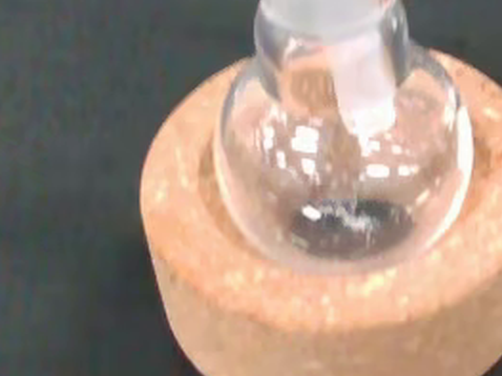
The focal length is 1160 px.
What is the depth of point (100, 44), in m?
0.30
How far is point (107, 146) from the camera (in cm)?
27.2
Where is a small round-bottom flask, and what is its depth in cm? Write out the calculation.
Pixel: (344, 144)
Edges: (232, 89), (438, 63)
Size in pixels = sqrt((438 - 232)^2 + (89 - 63)^2) = 208 px
Real size: about 3.8 cm
Distance from the camera = focal length * real size / size in pixels = 1160 * 3.8 / 208 = 21.2 cm
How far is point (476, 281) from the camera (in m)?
0.21
